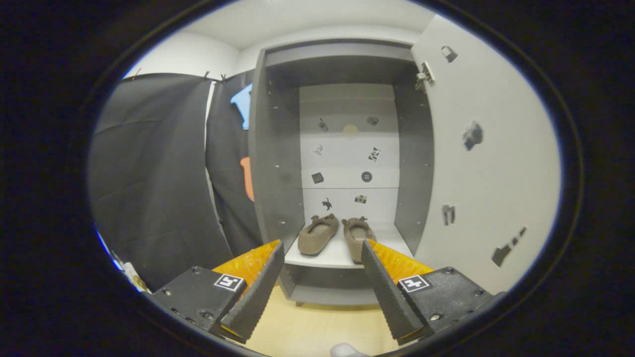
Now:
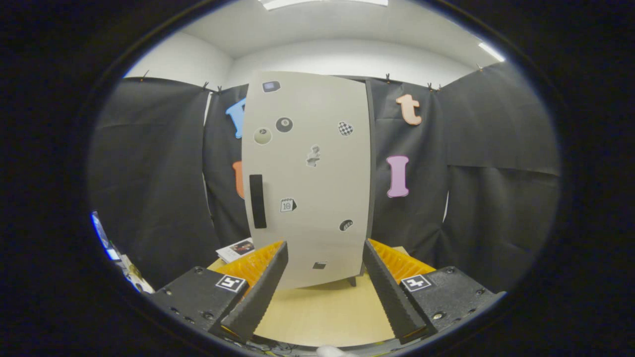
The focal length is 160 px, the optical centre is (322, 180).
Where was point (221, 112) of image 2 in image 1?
[226, 102]
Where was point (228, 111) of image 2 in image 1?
[233, 99]
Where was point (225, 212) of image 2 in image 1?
[236, 217]
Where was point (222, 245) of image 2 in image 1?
[235, 253]
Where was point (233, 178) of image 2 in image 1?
[242, 176]
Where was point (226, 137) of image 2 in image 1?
[233, 129]
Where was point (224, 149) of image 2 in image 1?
[230, 144]
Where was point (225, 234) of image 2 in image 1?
[237, 241]
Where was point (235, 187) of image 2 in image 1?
[244, 187]
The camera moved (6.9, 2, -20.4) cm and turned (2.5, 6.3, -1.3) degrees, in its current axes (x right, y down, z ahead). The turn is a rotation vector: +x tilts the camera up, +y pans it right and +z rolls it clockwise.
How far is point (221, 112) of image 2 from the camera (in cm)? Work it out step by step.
Same point in image 1: (226, 102)
Lens distortion: too large to triangulate
Depth: about 97.9 cm
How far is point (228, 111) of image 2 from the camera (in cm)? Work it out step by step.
Same point in image 1: (233, 99)
Lens distortion: too large to triangulate
Depth: about 97.6 cm
